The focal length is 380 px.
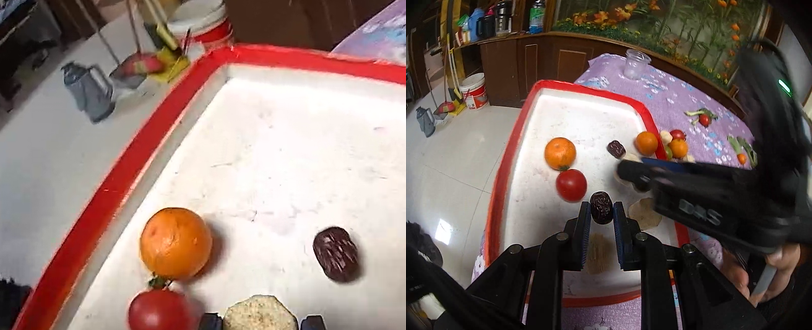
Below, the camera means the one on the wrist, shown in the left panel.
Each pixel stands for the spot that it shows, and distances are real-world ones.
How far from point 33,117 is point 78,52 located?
854mm

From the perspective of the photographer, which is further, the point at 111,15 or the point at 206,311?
the point at 111,15

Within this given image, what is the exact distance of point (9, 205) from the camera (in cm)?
196.4

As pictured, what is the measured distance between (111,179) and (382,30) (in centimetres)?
23.9

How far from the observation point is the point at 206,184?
229 millimetres

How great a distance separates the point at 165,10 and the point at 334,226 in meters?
1.997

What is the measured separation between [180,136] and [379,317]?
171 millimetres

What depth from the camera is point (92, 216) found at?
0.707 ft

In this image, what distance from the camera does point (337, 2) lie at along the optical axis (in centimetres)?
129.0

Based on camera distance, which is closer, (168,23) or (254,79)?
(254,79)

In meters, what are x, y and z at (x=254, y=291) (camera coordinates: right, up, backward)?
(0.024, -0.060, -0.173)

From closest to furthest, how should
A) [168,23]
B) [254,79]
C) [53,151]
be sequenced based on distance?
[254,79]
[168,23]
[53,151]

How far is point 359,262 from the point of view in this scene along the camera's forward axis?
0.531 ft

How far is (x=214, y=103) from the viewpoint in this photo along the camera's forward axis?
10.86 inches

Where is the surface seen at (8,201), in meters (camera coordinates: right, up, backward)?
(-1.142, -0.164, -2.014)

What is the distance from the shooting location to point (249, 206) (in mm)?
206

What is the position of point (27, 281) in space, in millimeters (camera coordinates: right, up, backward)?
(-780, -471, -1481)

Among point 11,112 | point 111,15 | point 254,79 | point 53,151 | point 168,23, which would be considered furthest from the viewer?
point 111,15

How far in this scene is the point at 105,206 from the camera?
222 mm

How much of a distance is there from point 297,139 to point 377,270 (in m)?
0.095

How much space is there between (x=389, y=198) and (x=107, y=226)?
0.526 feet

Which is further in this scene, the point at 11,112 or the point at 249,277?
the point at 11,112

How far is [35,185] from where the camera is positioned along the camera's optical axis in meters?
1.957
